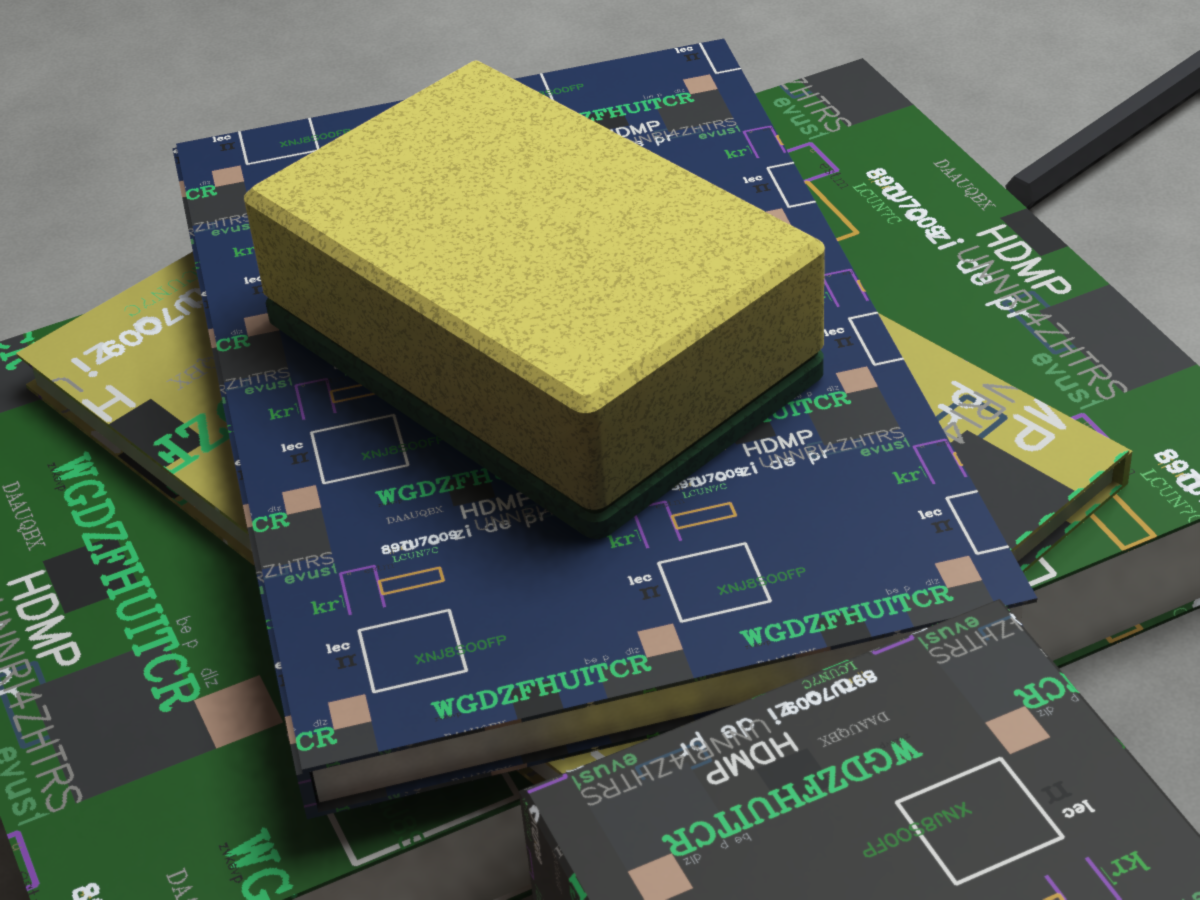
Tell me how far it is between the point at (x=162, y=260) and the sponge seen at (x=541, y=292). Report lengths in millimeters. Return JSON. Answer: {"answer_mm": 173}
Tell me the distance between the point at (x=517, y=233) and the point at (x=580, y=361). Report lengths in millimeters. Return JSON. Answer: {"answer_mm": 38}
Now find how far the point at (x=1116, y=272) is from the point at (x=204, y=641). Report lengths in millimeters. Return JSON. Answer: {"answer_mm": 226}
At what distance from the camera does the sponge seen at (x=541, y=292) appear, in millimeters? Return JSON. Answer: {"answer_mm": 387}
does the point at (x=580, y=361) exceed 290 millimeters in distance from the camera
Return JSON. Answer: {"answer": true}
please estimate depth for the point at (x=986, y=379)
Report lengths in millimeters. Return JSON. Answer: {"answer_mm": 430}
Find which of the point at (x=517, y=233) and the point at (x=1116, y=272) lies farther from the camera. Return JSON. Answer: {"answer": "point at (x=1116, y=272)"}
